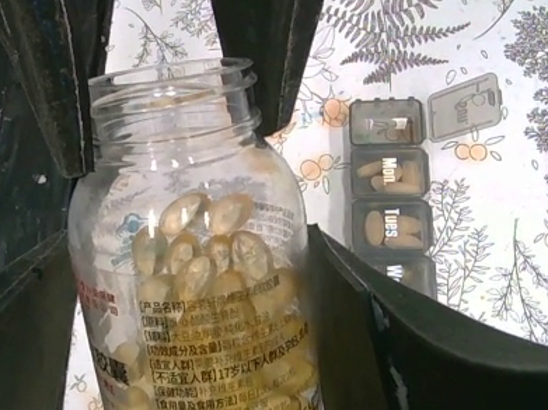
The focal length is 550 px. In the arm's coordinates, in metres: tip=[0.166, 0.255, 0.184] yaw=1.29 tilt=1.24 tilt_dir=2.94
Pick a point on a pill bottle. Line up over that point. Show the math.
Pill bottle: at (187, 228)
Spot straight below the gripper: (190, 243)
Gap right in the image ≈ 0.011 m
Gap up in the image ≈ -0.007 m (measured parallel to the ground, though from here the point appears above the landing spot)
Image right, in the arm's axes = (cos(yaw), sin(yaw)) = (cos(1.29), sin(1.29)) = (0.277, 0.961)
Image up, in the arm's axes = (-sin(yaw), cos(yaw)) = (-0.961, 0.277)
Move = gap right · image right + gap up · image up = 0.011 · (0.277, 0.961) + (-0.007) · (-0.961, 0.277) = (0.010, 0.009) m
Target = tip + move = (0.166, 0.255) + (0.010, 0.009) = (0.176, 0.264) m
Length of the move = √(0.010² + 0.009²) = 0.013 m
Lined up before the move (within 0.02 m)? 0.013 < 0.02, so yes
